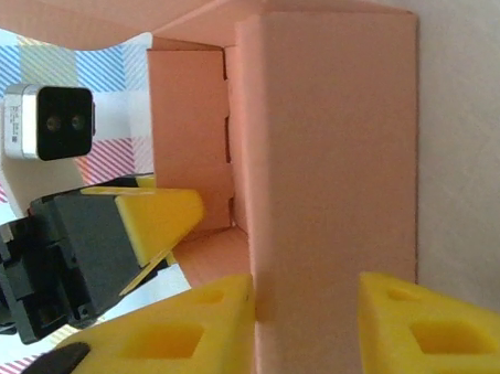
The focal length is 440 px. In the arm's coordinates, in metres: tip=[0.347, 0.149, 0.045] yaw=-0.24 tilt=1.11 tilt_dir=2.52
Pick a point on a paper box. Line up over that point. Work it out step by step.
Paper box: pixel (285, 105)
Going straight down, the gripper lands at: (429, 261)
Offset right in the picture ~ -0.008 m
Offset up in the picture ~ 0.040 m
Picture right, in the arm's axes = (cos(yaw), sin(yaw)) = (cos(-0.24), sin(-0.24)) = (0.971, -0.238)
Picture up, in the arm's axes = (-sin(yaw), cos(yaw)) = (0.238, 0.971)
Move = offset right * picture right + offset up * picture up = -0.008 * (0.971, -0.238) + 0.040 * (0.238, 0.971) = (0.002, 0.041) m
Goal = tip + move = (0.347, 0.149) + (0.002, 0.041) = (0.349, 0.190) m
Distance to move = sqrt(0.002**2 + 0.041**2) = 0.041 m
Already lined up (within 0.02 m)? 0.041 >= 0.02, so no
